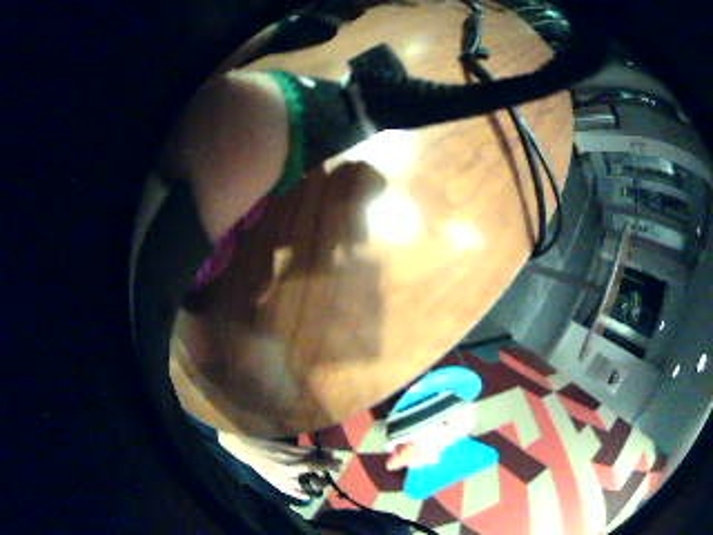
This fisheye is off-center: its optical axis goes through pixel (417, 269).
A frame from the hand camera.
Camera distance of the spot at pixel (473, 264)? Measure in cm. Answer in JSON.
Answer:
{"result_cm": 10.0}
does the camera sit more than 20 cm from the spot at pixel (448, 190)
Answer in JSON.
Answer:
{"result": false}
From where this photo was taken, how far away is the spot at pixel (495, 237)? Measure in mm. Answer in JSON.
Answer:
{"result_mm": 102}
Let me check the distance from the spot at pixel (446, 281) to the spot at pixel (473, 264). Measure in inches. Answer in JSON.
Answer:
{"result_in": 0.8}
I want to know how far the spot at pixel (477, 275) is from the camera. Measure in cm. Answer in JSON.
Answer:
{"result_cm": 10.4}
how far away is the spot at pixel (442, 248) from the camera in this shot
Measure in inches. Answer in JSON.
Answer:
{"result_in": 3.5}
